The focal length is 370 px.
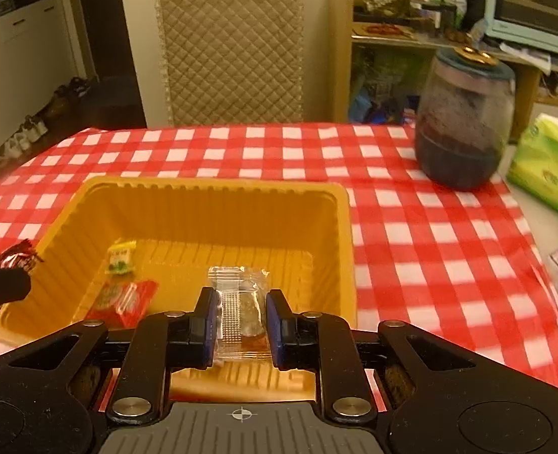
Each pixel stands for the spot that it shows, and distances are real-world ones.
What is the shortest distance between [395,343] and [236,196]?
0.29 meters

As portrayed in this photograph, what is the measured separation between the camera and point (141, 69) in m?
1.29

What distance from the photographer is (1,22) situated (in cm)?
165.2

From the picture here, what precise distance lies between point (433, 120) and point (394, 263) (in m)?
0.18

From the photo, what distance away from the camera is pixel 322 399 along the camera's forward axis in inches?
2.47

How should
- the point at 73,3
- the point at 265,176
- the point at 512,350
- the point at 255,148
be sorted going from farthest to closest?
the point at 73,3
the point at 255,148
the point at 265,176
the point at 512,350

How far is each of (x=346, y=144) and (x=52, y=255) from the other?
1.336ft

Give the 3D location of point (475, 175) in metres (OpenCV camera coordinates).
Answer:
(0.247, -0.061, 0.419)

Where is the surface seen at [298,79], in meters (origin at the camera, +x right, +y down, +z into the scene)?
(0.065, -0.438, 1.063)

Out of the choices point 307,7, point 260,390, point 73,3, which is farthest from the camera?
point 73,3

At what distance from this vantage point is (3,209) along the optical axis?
1.400 feet

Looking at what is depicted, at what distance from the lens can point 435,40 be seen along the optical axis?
852 millimetres

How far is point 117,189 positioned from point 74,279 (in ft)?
0.35

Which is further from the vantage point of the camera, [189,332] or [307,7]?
[307,7]

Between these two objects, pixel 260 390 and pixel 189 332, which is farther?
pixel 260 390

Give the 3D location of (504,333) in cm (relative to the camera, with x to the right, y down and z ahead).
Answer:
(20.9, 9.9, 29.1)

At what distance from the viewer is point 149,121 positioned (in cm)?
143.4

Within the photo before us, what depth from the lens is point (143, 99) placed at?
137.4cm

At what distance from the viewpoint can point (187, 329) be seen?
0.10m

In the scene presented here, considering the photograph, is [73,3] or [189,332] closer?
[189,332]

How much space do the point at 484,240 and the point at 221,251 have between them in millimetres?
291

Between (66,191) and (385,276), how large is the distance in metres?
0.41

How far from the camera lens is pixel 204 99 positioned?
109.9 centimetres
